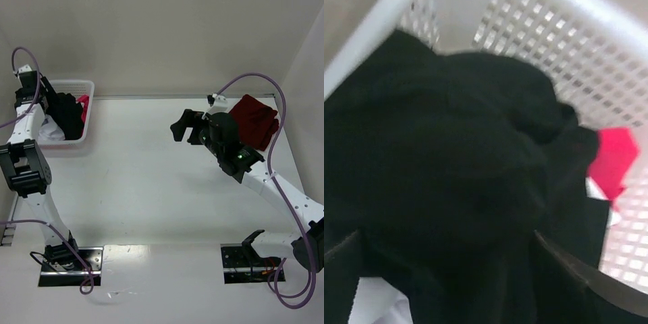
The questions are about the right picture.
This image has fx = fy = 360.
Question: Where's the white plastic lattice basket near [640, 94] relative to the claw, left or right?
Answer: Right.

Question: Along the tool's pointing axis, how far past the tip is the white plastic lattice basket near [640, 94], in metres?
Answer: 0.155 metres.

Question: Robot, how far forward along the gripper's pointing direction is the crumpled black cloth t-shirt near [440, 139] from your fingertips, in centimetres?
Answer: 4.7 centimetres.

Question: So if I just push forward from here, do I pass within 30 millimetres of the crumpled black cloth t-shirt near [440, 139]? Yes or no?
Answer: Yes.

